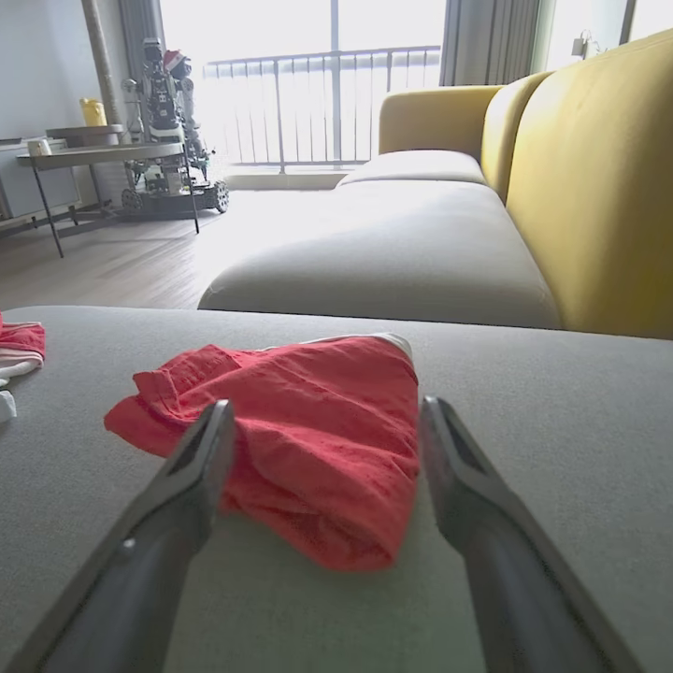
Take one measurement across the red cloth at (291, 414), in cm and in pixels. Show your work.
Actual size ≈ 16.3 cm
Edge pixels: (187, 351), (414, 489)
Size in the image = sqrt((414 - 187)^2 + (489 - 351)^2) = 266 px
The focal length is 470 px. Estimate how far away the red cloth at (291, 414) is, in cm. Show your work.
Depth = focal length * actual size / size in the image = 470 * 16.3 / 266 = 28.8 cm
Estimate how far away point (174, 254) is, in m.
2.230
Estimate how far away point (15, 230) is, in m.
2.898
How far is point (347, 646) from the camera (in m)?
0.202
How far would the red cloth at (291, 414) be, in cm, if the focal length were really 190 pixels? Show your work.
Depth = focal length * actual size / size in the image = 190 * 16.3 / 266 = 11.6 cm
